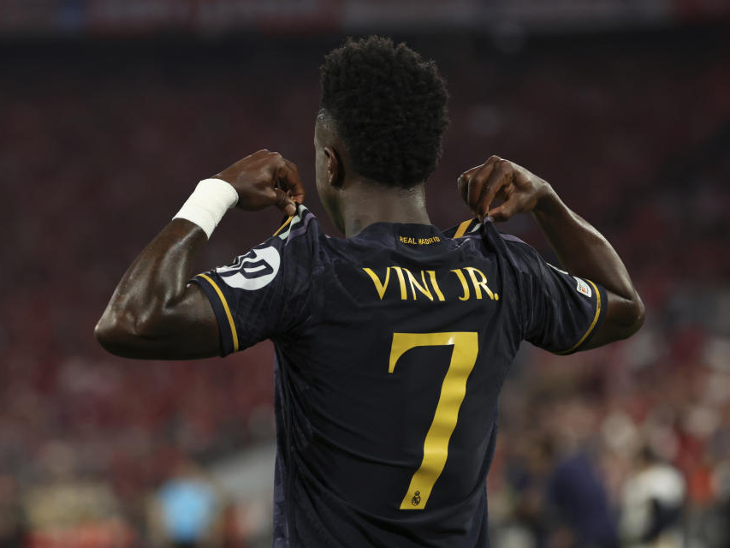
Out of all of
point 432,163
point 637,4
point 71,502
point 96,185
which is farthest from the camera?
point 96,185

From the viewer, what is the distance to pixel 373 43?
3.96 m

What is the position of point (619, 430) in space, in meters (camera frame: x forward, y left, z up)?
(17.87, -2.23, -1.37)

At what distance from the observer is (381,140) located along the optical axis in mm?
3818

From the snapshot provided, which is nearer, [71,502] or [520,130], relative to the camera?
[71,502]

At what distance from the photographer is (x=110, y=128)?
36.6m

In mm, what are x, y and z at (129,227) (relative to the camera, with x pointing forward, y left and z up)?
(34047, 3927, 778)

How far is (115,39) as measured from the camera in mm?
34455

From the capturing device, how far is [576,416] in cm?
1543

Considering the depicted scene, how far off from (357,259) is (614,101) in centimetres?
3071

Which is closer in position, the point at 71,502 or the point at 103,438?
the point at 71,502

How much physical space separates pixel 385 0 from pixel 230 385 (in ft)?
24.5

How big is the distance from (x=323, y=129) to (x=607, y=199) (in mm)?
28113

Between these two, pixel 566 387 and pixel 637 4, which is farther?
pixel 637 4

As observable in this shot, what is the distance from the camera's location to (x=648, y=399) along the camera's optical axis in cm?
1952

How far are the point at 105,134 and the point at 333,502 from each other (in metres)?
33.3

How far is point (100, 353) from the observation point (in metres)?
28.8

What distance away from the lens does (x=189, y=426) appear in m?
24.4

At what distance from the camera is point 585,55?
115 feet

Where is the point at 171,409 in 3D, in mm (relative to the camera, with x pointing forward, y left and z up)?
(25791, 2445, -1715)

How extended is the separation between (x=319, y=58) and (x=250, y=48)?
1.27 metres

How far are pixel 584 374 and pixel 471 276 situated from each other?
59.2ft

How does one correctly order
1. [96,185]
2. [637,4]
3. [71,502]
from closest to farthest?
[71,502] → [637,4] → [96,185]
